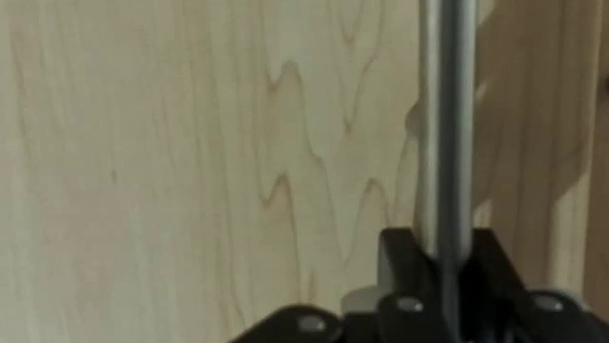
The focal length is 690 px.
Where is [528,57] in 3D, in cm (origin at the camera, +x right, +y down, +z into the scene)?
(7.9, -4.0, 24.6)

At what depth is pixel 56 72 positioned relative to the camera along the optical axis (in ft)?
0.72

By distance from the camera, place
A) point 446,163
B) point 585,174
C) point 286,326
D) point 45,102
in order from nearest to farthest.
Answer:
1. point 286,326
2. point 446,163
3. point 45,102
4. point 585,174

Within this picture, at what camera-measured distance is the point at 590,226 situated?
10.48 inches

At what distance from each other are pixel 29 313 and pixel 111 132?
0.07 metres

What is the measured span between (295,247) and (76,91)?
8.8 centimetres

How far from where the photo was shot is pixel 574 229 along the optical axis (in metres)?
0.26

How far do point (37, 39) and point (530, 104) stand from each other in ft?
0.55

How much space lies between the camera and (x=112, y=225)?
22.9 cm

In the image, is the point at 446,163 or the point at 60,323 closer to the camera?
the point at 446,163

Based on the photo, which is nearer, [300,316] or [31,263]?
[300,316]

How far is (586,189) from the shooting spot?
0.26 m

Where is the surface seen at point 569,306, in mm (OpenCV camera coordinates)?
(49, 25, 126)

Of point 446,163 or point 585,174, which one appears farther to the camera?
point 585,174

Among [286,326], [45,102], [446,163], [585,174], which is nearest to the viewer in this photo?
[286,326]

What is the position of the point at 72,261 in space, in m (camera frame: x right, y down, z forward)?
(-0.077, 0.030, 0.229)

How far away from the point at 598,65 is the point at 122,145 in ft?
0.56

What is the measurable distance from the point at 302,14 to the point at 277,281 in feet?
0.30

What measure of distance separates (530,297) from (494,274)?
0.047 ft

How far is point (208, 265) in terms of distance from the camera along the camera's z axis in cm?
23.8

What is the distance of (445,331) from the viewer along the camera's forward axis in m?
0.12

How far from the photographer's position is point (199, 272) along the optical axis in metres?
0.24

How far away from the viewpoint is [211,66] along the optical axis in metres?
0.23
